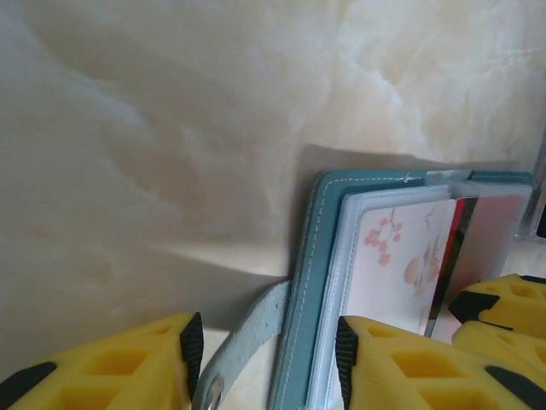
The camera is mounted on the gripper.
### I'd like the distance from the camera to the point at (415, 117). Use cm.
12.9 centimeters

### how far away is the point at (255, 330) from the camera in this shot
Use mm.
111 millimeters

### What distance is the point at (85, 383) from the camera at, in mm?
57 millimeters

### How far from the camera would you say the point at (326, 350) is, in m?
0.126 meters

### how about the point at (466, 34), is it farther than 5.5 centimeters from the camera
yes

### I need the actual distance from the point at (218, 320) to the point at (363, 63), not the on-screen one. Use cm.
9.4 centimeters

